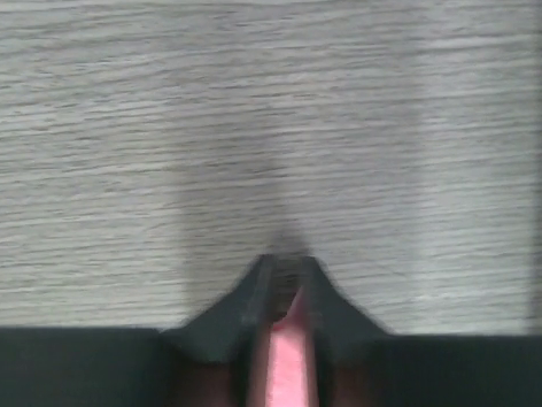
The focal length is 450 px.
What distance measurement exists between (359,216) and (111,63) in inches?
3.80

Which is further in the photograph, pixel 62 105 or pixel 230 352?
pixel 62 105

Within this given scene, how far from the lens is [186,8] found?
0.149 metres

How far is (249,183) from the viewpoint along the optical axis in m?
0.151

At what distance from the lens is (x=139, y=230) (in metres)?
0.154

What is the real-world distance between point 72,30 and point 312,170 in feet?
0.301

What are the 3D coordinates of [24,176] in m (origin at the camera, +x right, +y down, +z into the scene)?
(-0.083, -0.009, 0.155)

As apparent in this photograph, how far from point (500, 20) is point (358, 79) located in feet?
0.166

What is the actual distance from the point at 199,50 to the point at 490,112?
0.324 ft

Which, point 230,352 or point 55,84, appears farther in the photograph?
point 55,84

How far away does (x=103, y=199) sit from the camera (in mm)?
154

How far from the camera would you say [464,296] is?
150mm

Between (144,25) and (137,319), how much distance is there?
98 mm

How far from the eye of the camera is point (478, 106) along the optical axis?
14.6cm

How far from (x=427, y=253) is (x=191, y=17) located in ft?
0.364

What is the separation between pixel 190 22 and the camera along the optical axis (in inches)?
5.89

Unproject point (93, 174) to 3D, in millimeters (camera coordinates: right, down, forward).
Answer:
(-59, -10, 154)

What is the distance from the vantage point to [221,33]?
0.490ft

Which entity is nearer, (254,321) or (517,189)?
(254,321)

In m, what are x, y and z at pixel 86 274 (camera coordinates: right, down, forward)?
(-0.063, 0.024, 0.156)

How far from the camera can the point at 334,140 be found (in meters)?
0.149
